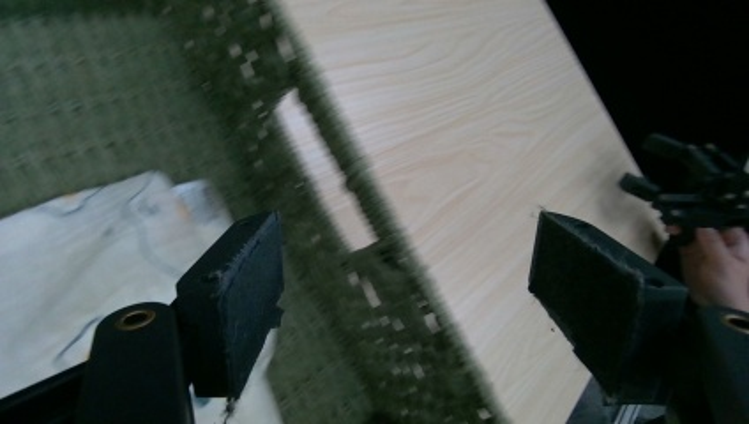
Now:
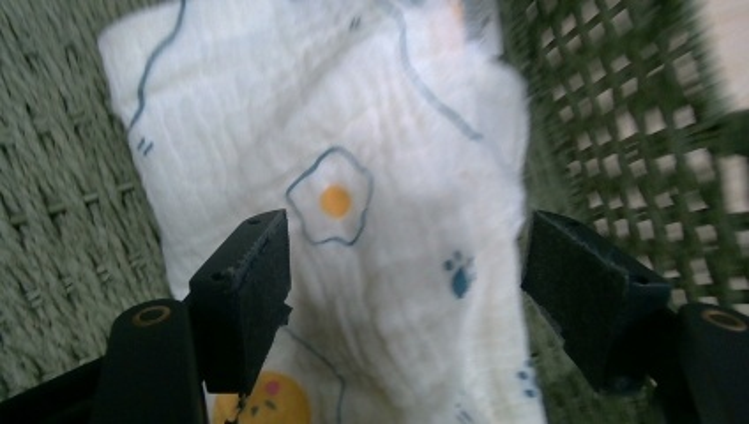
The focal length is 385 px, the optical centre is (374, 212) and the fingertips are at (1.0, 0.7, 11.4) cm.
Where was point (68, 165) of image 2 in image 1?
out of view
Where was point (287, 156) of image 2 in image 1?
[55, 330]
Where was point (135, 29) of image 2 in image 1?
out of view
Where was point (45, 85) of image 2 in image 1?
out of view
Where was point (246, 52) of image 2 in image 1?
[19, 257]
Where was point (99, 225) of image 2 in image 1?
out of view
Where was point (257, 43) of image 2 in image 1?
[29, 249]
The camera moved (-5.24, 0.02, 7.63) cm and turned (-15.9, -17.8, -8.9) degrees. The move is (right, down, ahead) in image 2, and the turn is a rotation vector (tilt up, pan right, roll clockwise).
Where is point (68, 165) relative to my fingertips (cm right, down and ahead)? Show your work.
Match in image 1: out of view, so can't triangulate
Depth by eye ≈ 12.2 cm
Right of the camera = (x − centre x) × depth ÷ focal length = (68 − 374) × 12.2 ÷ 385 = -9.7 cm
Down from the camera = (y − centre y) × depth ÷ focal length = (165 − 212) × 12.2 ÷ 385 = -1.5 cm
From the fingertips = (right, down, depth) − fingertips = (-9.7, -1.5, 12.2) − (1.0, 0.7, 11.4) = (-10.7, -2.2, 0.8) cm
Between the fingers? no
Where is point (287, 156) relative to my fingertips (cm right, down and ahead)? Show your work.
Match in image 1: (55, 330)
Lens distortion: small
Without the rotation = (55, 330) rotated by (15.9, 17.8, 8.9) degrees = (221, 177)
Parallax in x = 221 − 287 = -66 px
Pixels from centre = 221 − 374 = -153 px
Depth = (focal length × move right − pixels from centre × move ahead) ÷ parallax = (385 × (-5.24) − (-153) × 7.63) ÷ (-66) = (-2017.4 − (-1167.39)) ÷ (-66) = -850.01 ÷ (-66) = 12.9 cm
Right of the camera = (x − centre x) × depth ÷ focal length = (287 − 374) × 12.9 ÷ 385 = -2.9 cm
Down from the camera = (y − centre y) × depth ÷ focal length = (156 − 212) × 12.9 ÷ 385 = -1.9 cm
From the fingertips = (right, down, depth) − fingertips = (-2.9, -1.9, 12.9) − (1.0, 0.7, 11.4) = (-3.9, -2.6, 1.5) cm
Between the fingers? no
